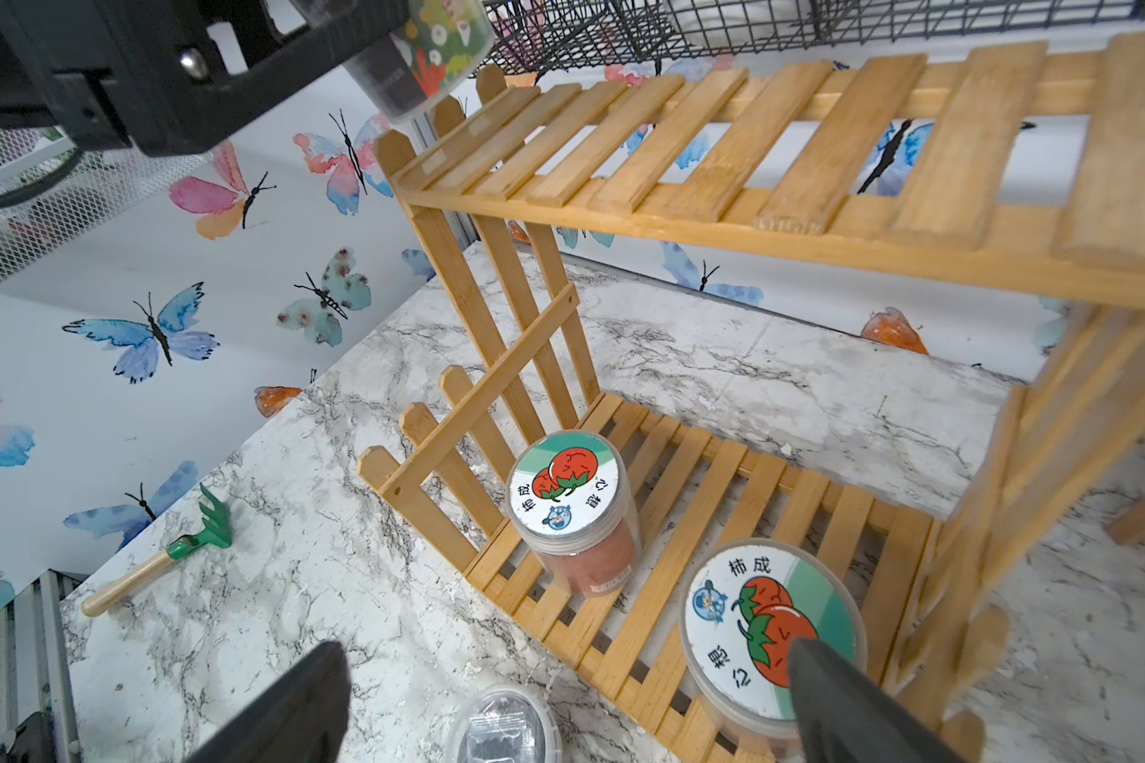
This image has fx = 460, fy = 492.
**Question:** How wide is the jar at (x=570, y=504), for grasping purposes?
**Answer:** 3.1 in

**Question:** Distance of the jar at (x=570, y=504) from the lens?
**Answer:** 11.6 in

